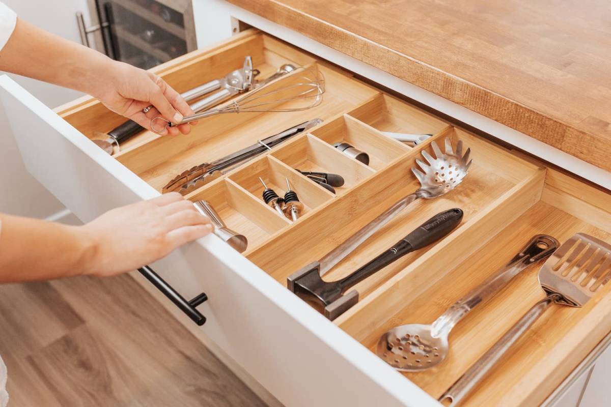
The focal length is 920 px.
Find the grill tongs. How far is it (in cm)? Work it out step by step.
Location: (231, 161)
Endpoints: (164, 193), (320, 119)
Span in the image = √((320 - 164)² + (193 - 119)²) = 173 px
Actual span ≈ 25.3 cm
Depth = focal length · actual span / span in the image = 920 · 25.3 / 173 = 134.5 cm
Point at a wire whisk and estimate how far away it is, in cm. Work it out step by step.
Location: (267, 98)
Endpoints: (150, 127), (323, 83)
Span in the image = √((323 - 150)² + (127 - 83)²) = 179 px
Actual span ≈ 28.8 cm
Depth = focal length · actual span / span in the image = 920 · 28.8 / 179 = 148.0 cm
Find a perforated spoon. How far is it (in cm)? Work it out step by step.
Location: (437, 333)
Endpoints: (389, 364), (553, 238)
Span in the image = √((553 - 389)² + (364 - 238)²) = 207 px
Actual span ≈ 25.0 cm
Depth = focal length · actual span / span in the image = 920 · 25.0 / 207 = 111.1 cm
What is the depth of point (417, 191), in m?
1.292
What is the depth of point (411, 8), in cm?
136.7
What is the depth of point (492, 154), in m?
1.310
